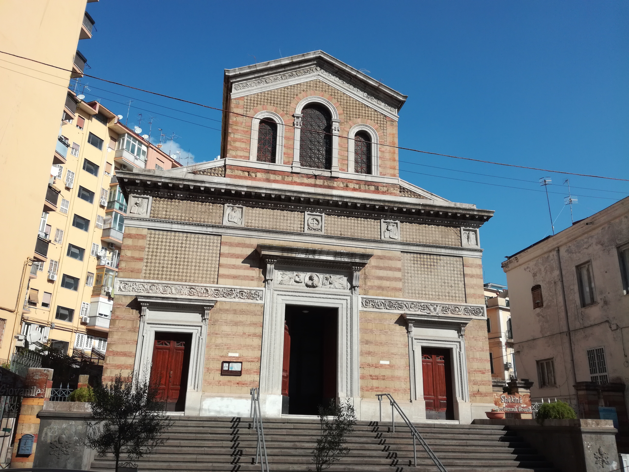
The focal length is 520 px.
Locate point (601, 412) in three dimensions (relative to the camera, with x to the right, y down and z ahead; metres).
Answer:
(10.46, 6.43, 18.91)

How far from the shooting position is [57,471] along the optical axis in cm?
555

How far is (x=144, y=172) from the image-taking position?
18.4m

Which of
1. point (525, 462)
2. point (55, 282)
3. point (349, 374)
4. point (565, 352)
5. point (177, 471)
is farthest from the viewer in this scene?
point (55, 282)

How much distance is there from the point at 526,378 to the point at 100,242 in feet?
101

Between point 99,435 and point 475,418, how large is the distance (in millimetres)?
12631

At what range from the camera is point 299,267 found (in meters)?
18.7

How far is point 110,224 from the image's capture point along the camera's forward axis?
131 ft

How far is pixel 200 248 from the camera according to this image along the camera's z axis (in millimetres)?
18359

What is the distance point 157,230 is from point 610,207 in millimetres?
18363

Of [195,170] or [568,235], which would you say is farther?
[568,235]

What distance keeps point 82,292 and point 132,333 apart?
22.6 metres

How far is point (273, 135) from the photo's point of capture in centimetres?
2084

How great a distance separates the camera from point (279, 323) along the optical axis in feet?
59.0

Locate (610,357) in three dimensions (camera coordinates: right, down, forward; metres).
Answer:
(12.05, 4.94, 21.12)

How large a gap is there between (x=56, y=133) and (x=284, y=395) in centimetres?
1776

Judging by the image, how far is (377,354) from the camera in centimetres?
1825

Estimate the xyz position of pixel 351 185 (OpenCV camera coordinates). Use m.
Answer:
(1.48, -2.00, 20.52)

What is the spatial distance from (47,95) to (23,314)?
13349 millimetres

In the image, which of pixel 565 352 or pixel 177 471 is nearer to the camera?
pixel 177 471

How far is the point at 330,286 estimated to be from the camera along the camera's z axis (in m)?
18.8

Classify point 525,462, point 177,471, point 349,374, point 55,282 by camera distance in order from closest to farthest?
1. point 177,471
2. point 525,462
3. point 349,374
4. point 55,282

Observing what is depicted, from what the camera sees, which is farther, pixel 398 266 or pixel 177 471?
pixel 398 266
